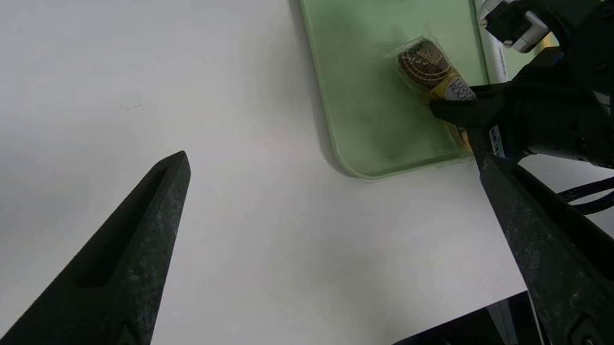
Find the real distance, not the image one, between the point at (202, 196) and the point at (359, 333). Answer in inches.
Straight line: 6.8 inches.
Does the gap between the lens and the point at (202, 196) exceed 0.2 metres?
yep
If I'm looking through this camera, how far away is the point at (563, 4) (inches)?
Its depth is about 9.0 inches.
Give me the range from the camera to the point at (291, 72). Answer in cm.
I'd say 33.5 centimetres.
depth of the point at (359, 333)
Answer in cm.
About 32.5 centimetres from the camera.
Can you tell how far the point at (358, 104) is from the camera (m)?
Estimated at 0.349 metres.
